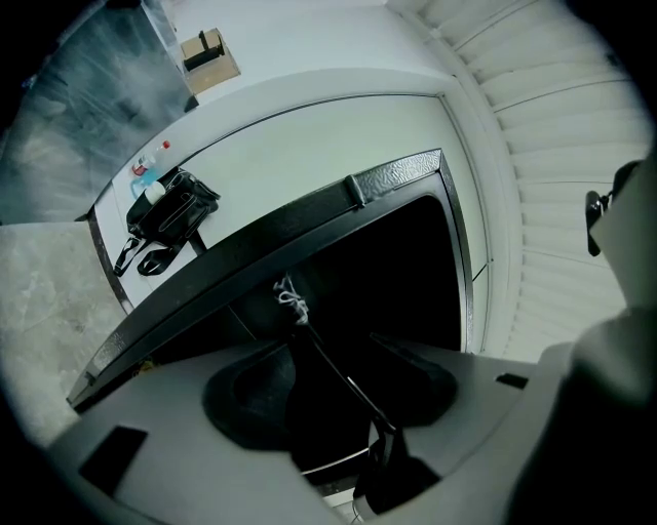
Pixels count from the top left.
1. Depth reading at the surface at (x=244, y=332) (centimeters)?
36.3
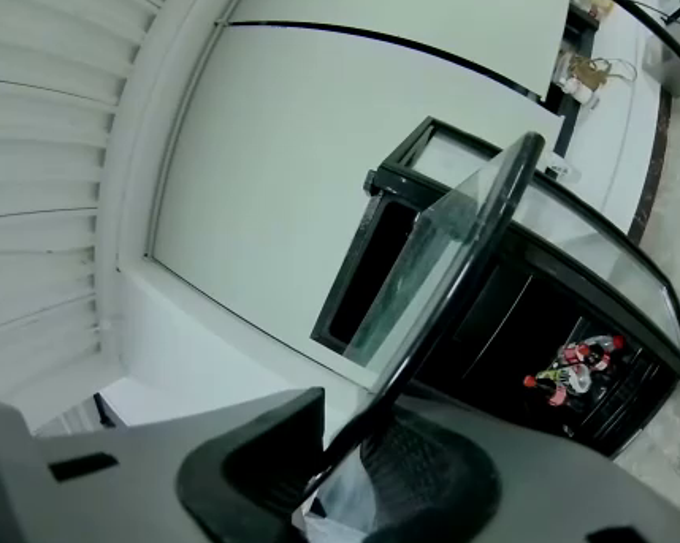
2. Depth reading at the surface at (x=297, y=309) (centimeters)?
131.0
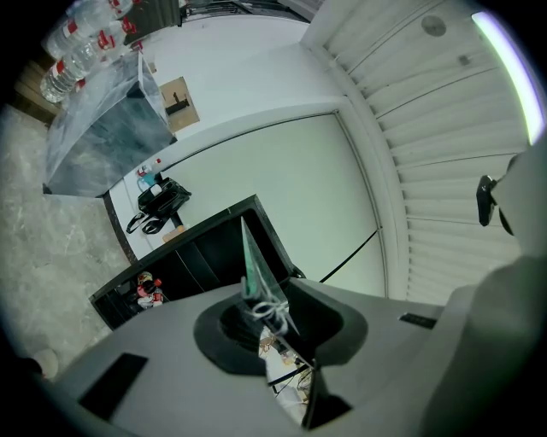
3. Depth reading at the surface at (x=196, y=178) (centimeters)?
95.3
